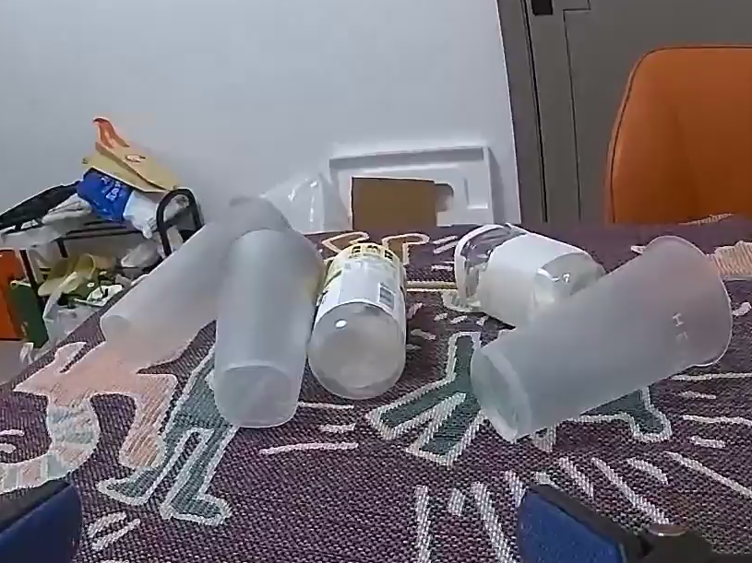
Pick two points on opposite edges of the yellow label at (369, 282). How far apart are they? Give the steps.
True size ~ 5.8 cm
Edges: (323, 280), (404, 284)
Apparent size = sqrt((404 - 323)**2 + (284 - 280)**2) = 81 px
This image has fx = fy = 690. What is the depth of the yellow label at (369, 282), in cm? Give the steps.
Distance from the camera = focal length * true size / apparent size = 690 * 5.8 / 81 = 49.4 cm
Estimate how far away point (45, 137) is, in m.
2.11
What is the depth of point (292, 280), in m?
0.49
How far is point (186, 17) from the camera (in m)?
1.78
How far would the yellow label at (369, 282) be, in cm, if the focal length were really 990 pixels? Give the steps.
Distance from the camera = focal length * true size / apparent size = 990 * 5.8 / 81 = 70.9 cm
